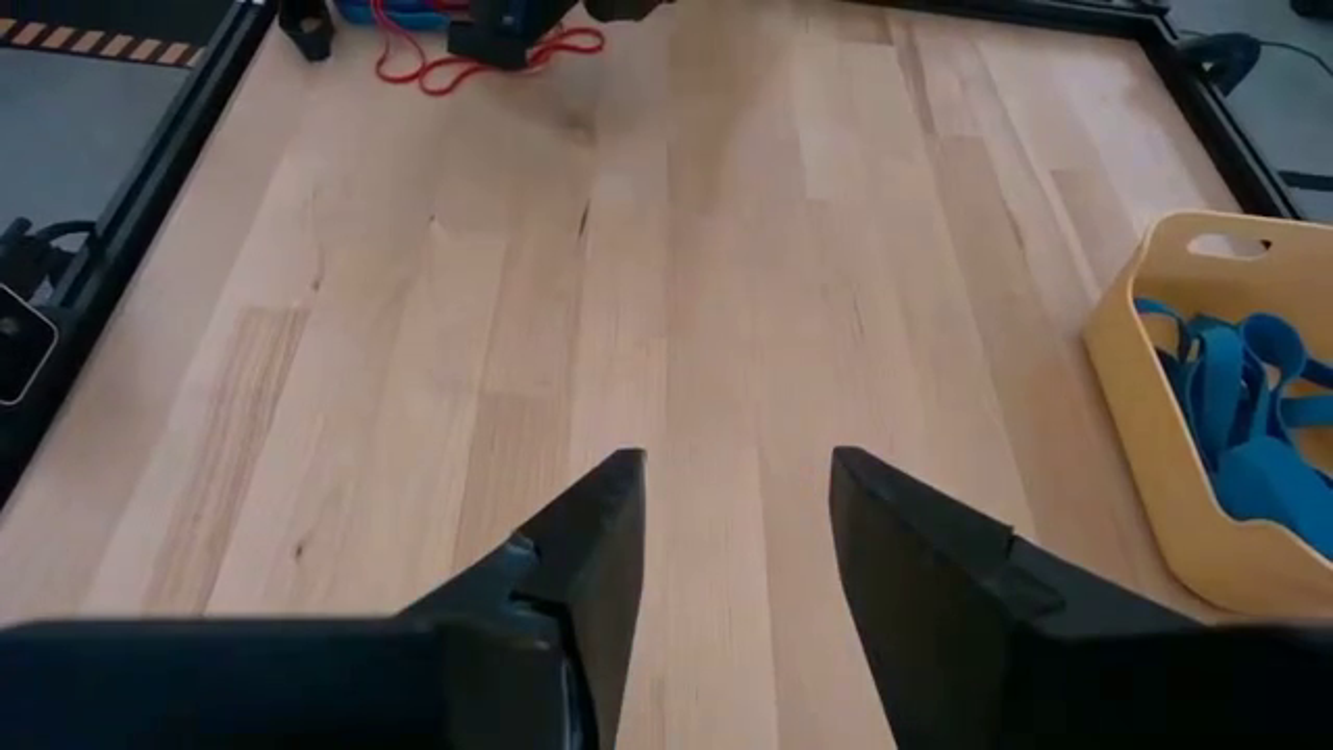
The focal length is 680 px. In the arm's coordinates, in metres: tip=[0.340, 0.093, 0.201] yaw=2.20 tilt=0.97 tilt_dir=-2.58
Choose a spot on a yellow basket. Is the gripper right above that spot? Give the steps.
Yellow basket: at (1242, 561)
Going straight down, the gripper lands at: (641, 699)
Offset right in the picture ~ 0.256 m
Offset up in the picture ~ 0.050 m
Picture right, in the arm's axes = (cos(yaw), sin(yaw)) = (cos(2.20), sin(2.20)) = (-0.589, 0.808)
Picture up, in the arm's axes = (-sin(yaw), cos(yaw)) = (-0.808, -0.589)
Move = offset right * picture right + offset up * picture up = 0.256 * (-0.589, 0.808) + 0.050 * (-0.808, -0.589) = (-0.191, 0.177) m
Goal = tip + move = (0.340, 0.093) + (-0.191, 0.177) = (0.149, 0.270) m
Length of the move = sqrt((-0.191)**2 + 0.177**2) = 0.260 m
Lined up (within 0.02 m)? 0.260 >= 0.02, so no
